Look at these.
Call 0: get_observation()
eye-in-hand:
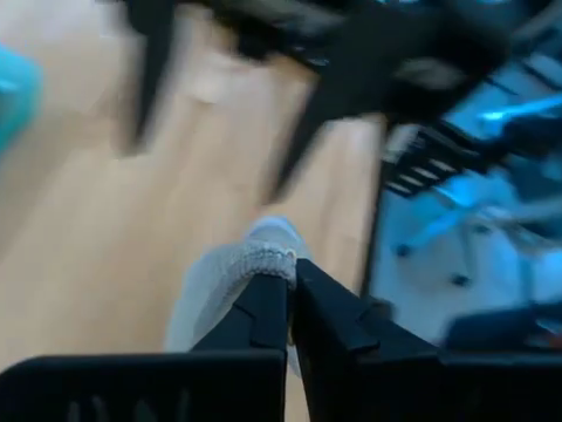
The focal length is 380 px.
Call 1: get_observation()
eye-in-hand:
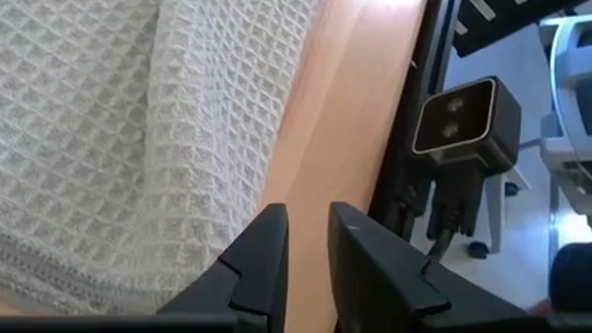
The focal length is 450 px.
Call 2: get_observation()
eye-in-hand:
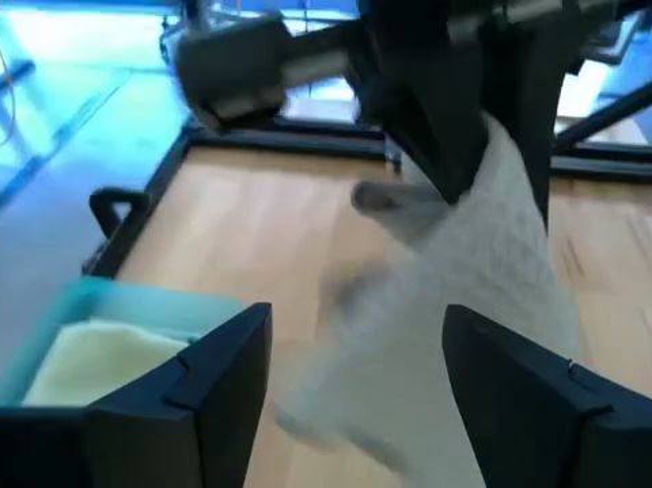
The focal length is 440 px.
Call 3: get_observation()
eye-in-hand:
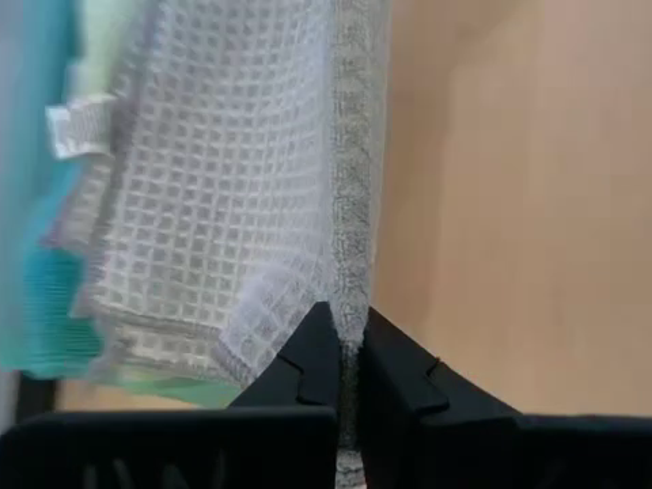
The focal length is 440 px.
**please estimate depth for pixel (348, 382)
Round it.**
8 centimeters

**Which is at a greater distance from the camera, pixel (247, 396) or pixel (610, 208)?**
Pixel (610, 208)

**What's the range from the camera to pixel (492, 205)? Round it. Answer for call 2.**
14 centimeters

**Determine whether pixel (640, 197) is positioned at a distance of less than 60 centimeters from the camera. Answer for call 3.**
Yes

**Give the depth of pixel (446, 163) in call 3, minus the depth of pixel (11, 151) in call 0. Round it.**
-17 centimeters

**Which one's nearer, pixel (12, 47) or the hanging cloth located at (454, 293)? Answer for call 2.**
The hanging cloth located at (454, 293)

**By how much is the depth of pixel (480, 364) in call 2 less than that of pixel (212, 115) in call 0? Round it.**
52 centimeters

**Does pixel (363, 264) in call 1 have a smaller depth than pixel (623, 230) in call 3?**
Yes

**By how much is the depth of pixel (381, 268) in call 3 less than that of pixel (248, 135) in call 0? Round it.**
35 centimeters

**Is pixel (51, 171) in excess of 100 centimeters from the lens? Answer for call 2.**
Yes

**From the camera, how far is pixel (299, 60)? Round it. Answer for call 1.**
24 centimeters

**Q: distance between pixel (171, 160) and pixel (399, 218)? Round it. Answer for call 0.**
154 centimeters

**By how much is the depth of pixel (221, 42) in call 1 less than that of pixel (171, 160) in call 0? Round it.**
35 centimeters

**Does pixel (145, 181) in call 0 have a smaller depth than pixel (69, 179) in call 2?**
Yes

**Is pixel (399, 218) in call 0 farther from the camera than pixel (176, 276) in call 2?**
Yes

